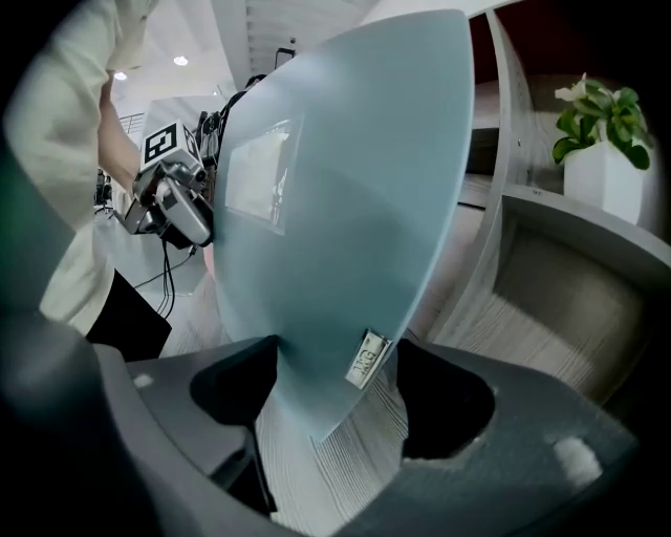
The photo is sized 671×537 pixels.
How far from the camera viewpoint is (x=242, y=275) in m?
0.107

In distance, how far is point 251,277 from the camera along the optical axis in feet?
0.328

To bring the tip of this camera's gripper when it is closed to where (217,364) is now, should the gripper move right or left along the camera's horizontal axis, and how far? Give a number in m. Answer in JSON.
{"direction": "left", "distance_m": 0.035}

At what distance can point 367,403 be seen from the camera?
0.547 feet

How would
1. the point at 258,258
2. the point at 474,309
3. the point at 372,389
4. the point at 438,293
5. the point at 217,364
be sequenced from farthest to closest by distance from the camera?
the point at 438,293 → the point at 372,389 → the point at 474,309 → the point at 258,258 → the point at 217,364

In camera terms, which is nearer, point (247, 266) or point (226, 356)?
point (226, 356)

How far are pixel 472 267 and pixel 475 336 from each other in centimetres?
17.3

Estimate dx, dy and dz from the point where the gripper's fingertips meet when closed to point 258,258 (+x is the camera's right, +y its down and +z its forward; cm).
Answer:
(-4.1, -5.6, -1.3)

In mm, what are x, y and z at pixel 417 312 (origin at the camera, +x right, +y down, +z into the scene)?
(176, 104, 307)

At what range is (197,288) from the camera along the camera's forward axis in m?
0.290

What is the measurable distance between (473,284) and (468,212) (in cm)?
17.1

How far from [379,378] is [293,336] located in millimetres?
191

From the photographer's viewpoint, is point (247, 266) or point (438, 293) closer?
point (247, 266)

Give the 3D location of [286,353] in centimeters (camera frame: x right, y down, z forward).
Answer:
(-3.2, 6.0, 9.4)

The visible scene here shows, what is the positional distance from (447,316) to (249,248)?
0.604 ft

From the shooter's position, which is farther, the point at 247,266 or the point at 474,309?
the point at 474,309

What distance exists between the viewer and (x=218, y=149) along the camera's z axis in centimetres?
82.1

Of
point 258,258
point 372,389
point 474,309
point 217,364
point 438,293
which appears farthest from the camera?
point 438,293

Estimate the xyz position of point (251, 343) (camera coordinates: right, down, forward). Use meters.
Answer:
(-0.042, 0.040, 0.069)

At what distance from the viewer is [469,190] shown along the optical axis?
0.200 m

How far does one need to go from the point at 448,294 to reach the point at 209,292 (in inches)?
19.17

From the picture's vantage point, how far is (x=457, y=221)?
0.236 m

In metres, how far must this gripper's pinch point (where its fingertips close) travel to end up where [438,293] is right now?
0.261

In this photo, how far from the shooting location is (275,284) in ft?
0.282

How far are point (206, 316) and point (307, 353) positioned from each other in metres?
0.264

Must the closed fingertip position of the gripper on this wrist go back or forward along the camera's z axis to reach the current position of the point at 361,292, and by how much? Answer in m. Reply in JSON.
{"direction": "back", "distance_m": 0.047}

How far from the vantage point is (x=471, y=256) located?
11.6 centimetres
